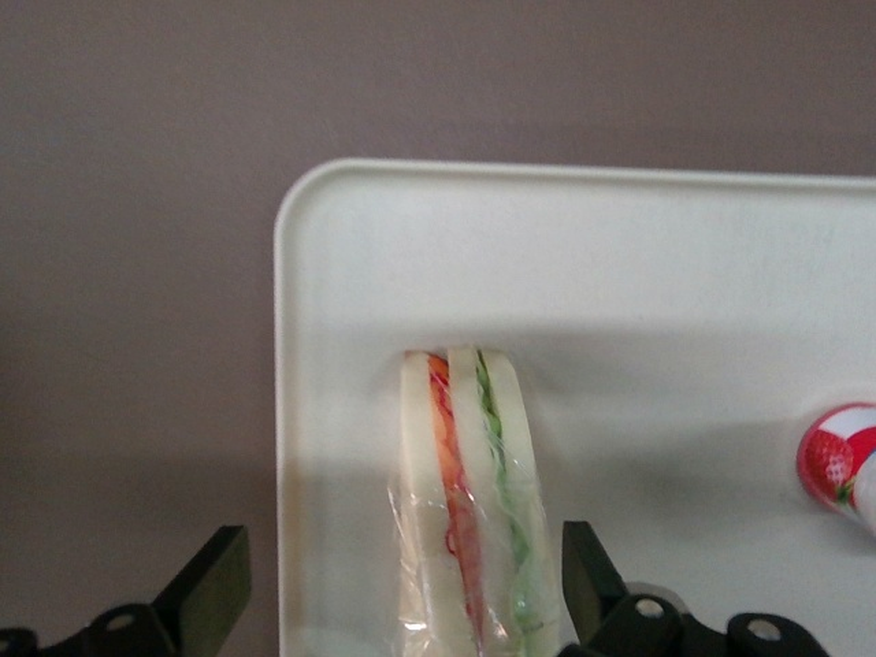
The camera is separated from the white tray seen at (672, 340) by 22.8 cm.
